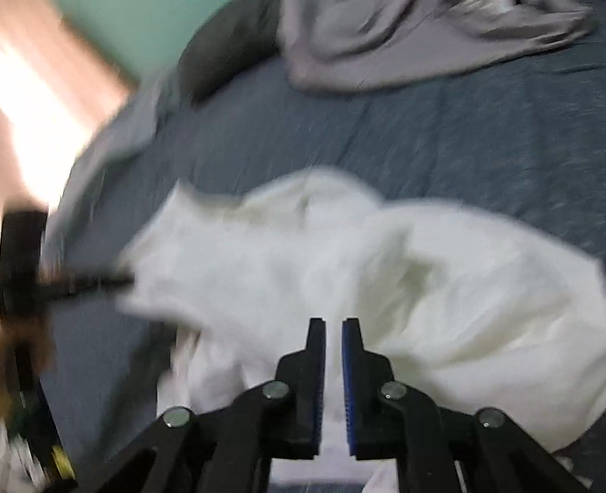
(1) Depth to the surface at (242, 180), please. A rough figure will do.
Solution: Somewhere near 17 in.
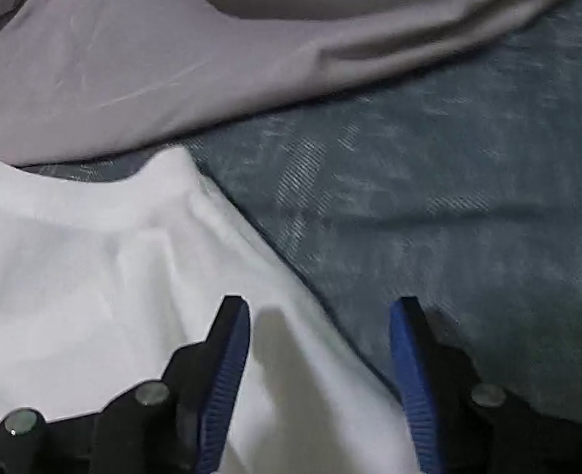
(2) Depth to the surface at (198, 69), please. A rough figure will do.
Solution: Somewhere near 7 in.
